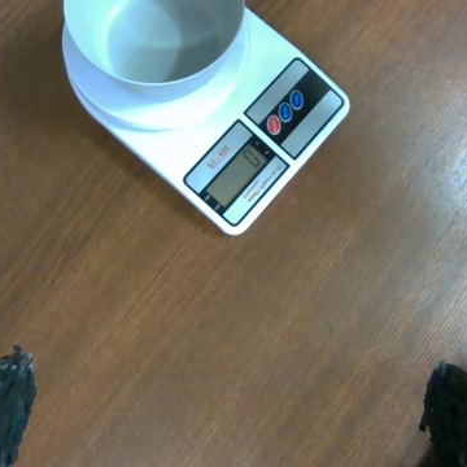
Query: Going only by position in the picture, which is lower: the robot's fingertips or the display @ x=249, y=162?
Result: the robot's fingertips
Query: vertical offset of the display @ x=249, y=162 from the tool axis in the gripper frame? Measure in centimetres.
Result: 2.4 down
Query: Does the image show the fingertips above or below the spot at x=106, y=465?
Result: above
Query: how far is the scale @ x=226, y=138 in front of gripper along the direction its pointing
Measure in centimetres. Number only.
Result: 26.0
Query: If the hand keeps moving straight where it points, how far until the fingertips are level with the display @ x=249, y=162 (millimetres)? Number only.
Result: 253
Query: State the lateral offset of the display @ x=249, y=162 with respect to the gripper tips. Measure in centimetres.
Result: 1.1 to the right
